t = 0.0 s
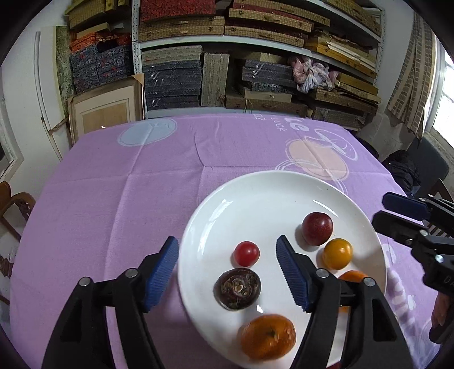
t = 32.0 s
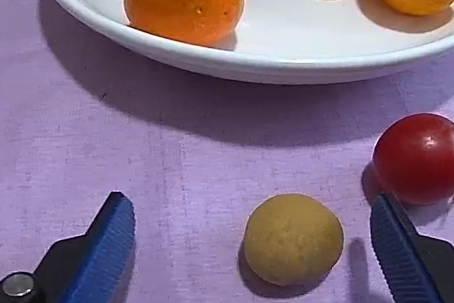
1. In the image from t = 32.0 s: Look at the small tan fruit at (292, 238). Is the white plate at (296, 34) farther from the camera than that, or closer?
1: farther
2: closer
1
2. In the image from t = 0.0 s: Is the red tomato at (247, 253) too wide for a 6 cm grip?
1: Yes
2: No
2
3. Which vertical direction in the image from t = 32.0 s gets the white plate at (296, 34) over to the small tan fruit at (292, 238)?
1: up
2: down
2
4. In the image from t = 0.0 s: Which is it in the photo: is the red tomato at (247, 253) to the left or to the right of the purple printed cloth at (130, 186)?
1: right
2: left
1
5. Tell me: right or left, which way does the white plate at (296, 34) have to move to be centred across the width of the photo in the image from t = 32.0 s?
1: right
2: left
2
